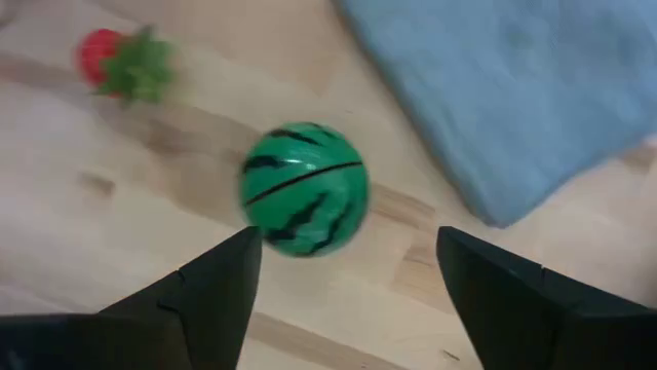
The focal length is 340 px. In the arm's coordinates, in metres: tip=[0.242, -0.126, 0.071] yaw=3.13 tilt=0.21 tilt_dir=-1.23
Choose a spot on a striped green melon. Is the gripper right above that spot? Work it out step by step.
Striped green melon: at (306, 189)
Where the gripper would land: (358, 215)
Gap right in the picture ≈ -0.021 m
Gap up in the picture ≈ 0.013 m
Picture right, in the arm's axes = (cos(yaw), sin(yaw)) = (cos(3.13), sin(3.13)) = (-1.000, 0.012)
Picture up, in the arm's axes = (-sin(yaw), cos(yaw)) = (-0.012, -1.000)
Move = gap right × picture right + gap up × picture up = -0.021 × (-1.000, 0.012) + 0.013 × (-0.012, -1.000) = (0.021, -0.013) m
Target = tip + move = (0.242, -0.126) + (0.021, -0.013) = (0.263, -0.139) m
Distance to move = √(0.021² + (-0.013)²) = 0.025 m
Lined up (within 0.02 m)? 0.025 ≥ 0.02, so no
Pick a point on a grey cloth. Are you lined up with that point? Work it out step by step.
Grey cloth: at (513, 83)
Where the gripper would land: (358, 215)
Gap right in the picture ≈ 0.078 m
Gap up in the picture ≈ 0.059 m
Picture right, in the arm's axes = (cos(yaw), sin(yaw)) = (cos(3.13), sin(3.13)) = (-1.000, 0.012)
Picture up, in the arm's axes = (-sin(yaw), cos(yaw)) = (-0.012, -1.000)
Move = gap right × picture right + gap up × picture up = 0.078 × (-1.000, 0.012) + 0.059 × (-0.012, -1.000) = (-0.079, -0.058) m
Target = tip + move = (0.242, -0.126) + (-0.079, -0.058) = (0.163, -0.184) m
Distance to move = √((-0.079)² + (-0.058)²) = 0.098 m
Lined up (within 0.02 m)? 0.098 ≥ 0.02, so no
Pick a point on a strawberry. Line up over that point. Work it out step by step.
Strawberry: at (122, 57)
Where the gripper would land: (358, 215)
Gap right in the picture ≈ -0.111 m
Gap up in the picture ≈ 0.069 m
Picture right, in the arm's axes = (cos(yaw), sin(yaw)) = (cos(3.13), sin(3.13)) = (-1.000, 0.012)
Picture up, in the arm's axes = (-sin(yaw), cos(yaw)) = (-0.012, -1.000)
Move = gap right × picture right + gap up × picture up = -0.111 × (-1.000, 0.012) + 0.069 × (-0.012, -1.000) = (0.110, -0.070) m
Target = tip + move = (0.242, -0.126) + (0.110, -0.070) = (0.352, -0.196) m
Distance to move = √(0.110² + (-0.070)²) = 0.130 m
Lined up before the move (within 0.02 m)? 0.130 ≥ 0.02, so no
